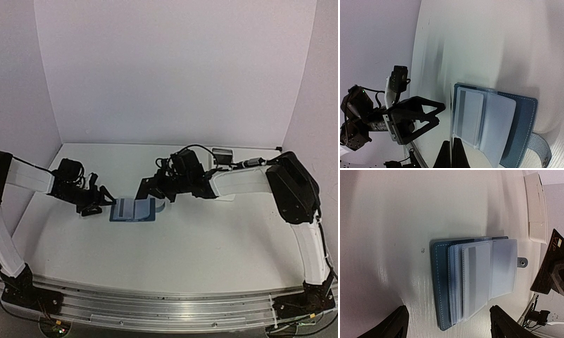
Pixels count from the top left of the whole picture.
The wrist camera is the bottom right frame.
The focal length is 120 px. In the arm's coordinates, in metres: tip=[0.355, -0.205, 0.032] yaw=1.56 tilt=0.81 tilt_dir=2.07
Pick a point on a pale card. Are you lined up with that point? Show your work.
Pale card: pixel (475, 282)
Spot straight below the gripper: (429, 301)
Offset right in the image ~ 0.053 m
Offset up in the image ~ 0.014 m
Image right, in the arm's axes = (cos(yaw), sin(yaw)) = (cos(1.56), sin(1.56)) = (0.011, 1.000)
Image up, in the arm's axes = (-sin(yaw), cos(yaw)) = (-1.000, 0.011)
Move = offset right * image right + offset up * image up = 0.053 * (0.011, 1.000) + 0.014 * (-1.000, 0.011) = (-0.013, 0.053) m
New position = tip + move = (0.355, -0.205) + (-0.013, 0.053) = (0.342, -0.152) m
Length of the move = sqrt((-0.013)**2 + 0.053**2) = 0.055 m
Lined up (within 0.02 m)? 0.055 >= 0.02, so no
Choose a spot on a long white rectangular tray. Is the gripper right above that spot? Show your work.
Long white rectangular tray: pixel (535, 208)
Spot straight below the gripper: (429, 301)
Offset right in the image ~ 0.371 m
Offset up in the image ~ 0.181 m
Image right, in the arm's axes = (cos(yaw), sin(yaw)) = (cos(1.56), sin(1.56)) = (0.011, 1.000)
Image up, in the arm's axes = (-sin(yaw), cos(yaw)) = (-1.000, 0.011)
Move = offset right * image right + offset up * image up = 0.371 * (0.011, 1.000) + 0.181 * (-1.000, 0.011) = (-0.177, 0.373) m
New position = tip + move = (0.355, -0.205) + (-0.177, 0.373) = (0.178, 0.168) m
Length of the move = sqrt((-0.177)**2 + 0.373**2) = 0.413 m
Lined up (within 0.02 m)? 0.413 >= 0.02, so no
